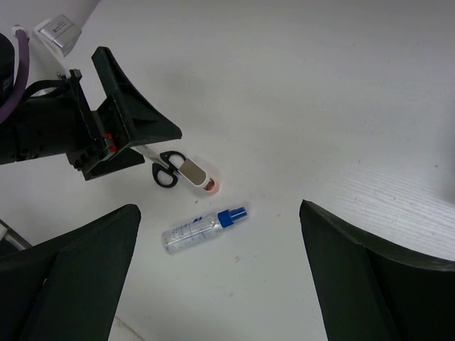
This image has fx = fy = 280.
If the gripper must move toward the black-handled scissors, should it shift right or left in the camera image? left
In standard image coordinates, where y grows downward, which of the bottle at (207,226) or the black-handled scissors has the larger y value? the bottle
